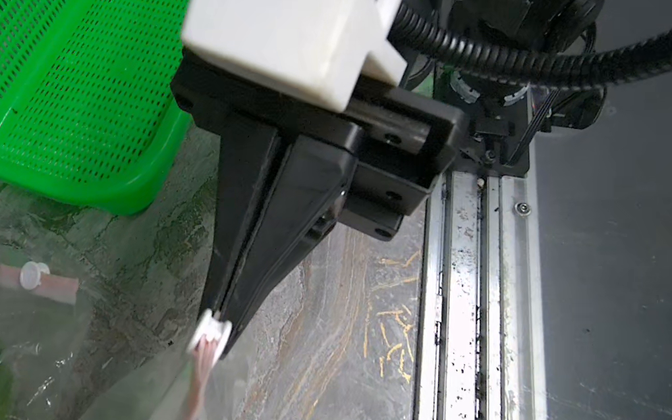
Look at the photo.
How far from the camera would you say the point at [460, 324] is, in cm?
38.3 centimetres.
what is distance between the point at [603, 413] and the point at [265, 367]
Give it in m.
0.242 metres.
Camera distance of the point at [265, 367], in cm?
34.3 centimetres.
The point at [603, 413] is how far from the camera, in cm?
36.7 centimetres.
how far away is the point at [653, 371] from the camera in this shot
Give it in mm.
387 millimetres.
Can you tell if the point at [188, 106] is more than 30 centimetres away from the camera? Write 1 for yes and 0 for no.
0
